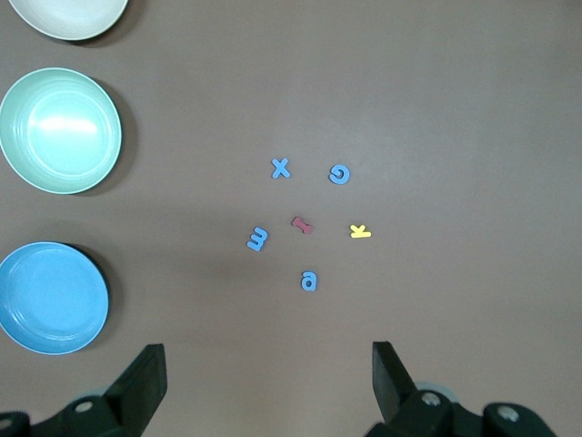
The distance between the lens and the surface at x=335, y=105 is 0.574 meters.
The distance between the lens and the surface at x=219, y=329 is 0.620 meters.
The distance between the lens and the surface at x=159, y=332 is 0.622 meters.
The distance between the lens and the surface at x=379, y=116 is 0.575 meters.
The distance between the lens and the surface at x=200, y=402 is 0.638 meters.
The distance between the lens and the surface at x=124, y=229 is 0.602 meters.
